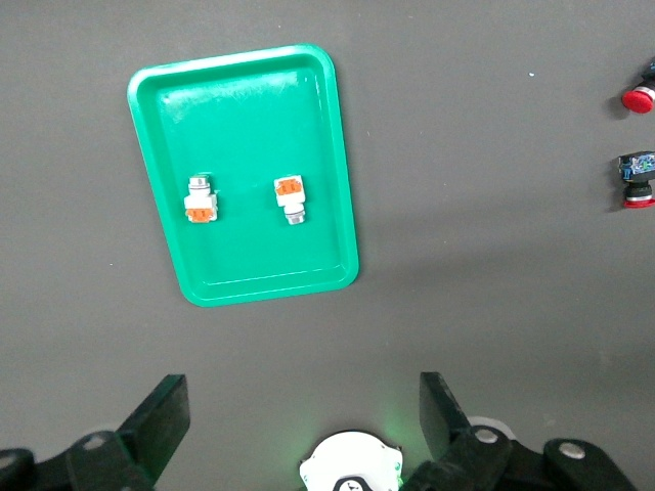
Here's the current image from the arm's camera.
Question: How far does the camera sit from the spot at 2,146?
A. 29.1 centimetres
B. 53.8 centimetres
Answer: B

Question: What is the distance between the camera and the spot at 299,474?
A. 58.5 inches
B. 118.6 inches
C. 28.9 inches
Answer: C

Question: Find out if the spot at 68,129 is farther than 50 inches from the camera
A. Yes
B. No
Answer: B

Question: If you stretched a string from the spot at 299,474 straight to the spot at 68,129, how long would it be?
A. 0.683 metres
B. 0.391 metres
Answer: A

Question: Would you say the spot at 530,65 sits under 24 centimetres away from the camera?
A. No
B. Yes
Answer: A

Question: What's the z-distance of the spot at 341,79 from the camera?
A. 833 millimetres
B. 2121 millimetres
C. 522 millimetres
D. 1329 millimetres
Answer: C

